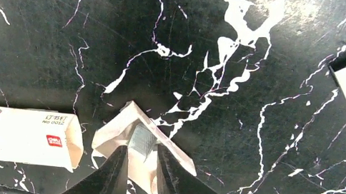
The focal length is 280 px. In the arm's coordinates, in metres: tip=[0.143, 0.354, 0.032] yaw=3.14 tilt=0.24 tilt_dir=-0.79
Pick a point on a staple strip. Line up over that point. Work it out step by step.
Staple strip: pixel (143, 141)
Spot straight below the gripper: (143, 148)
Gap right in the image ≈ 0.000 m
Gap up in the image ≈ 0.002 m
Image right, in the arm's axes = (cos(yaw), sin(yaw)) = (cos(3.14), sin(3.14)) = (-1.000, 0.002)
Image up, in the arm's axes = (-sin(yaw), cos(yaw)) = (-0.002, -1.000)
Move = gap right × image right + gap up × image up = 0.000 × (-1.000, 0.002) + 0.002 × (-0.002, -1.000) = (0.000, -0.002) m
Target = tip + move = (0.143, 0.354) + (0.000, -0.002) = (0.143, 0.352) m
Distance to move = √(0.000² + (-0.002)²) = 0.002 m
Lined up already (within 0.02 m)? 0.002 < 0.02, so yes
